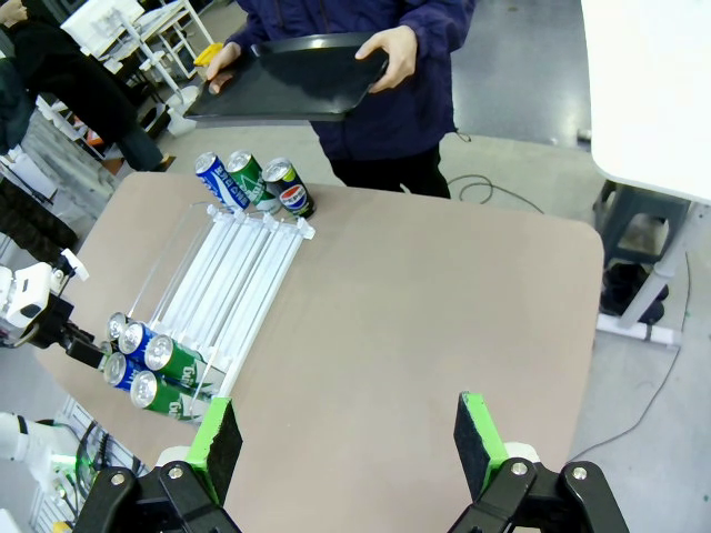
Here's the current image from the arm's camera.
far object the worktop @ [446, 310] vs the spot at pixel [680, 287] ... spot at pixel [680, 287]
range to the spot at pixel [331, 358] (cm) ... 57.3
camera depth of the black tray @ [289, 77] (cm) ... 61.2
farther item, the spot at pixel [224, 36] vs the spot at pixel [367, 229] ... spot at pixel [224, 36]
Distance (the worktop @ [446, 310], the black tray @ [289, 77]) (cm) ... 45.1
